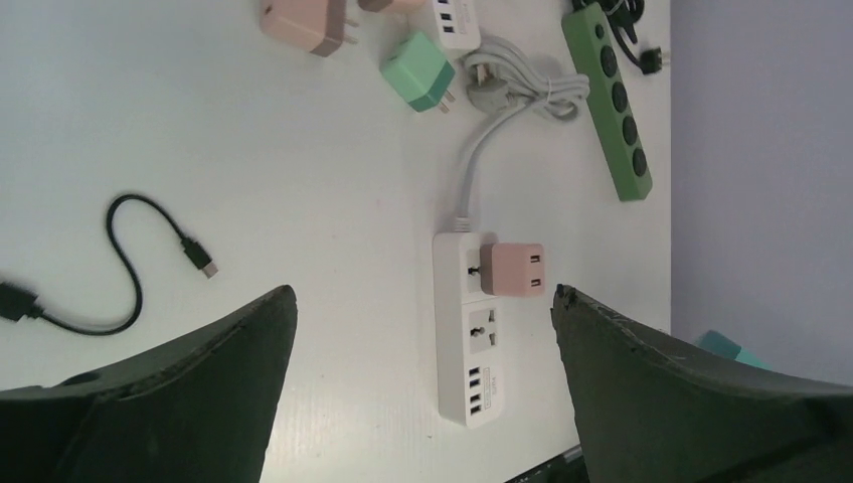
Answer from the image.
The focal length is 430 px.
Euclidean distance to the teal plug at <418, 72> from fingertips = 22.2cm
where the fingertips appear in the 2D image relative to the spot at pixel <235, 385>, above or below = above
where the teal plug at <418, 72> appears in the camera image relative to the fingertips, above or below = above
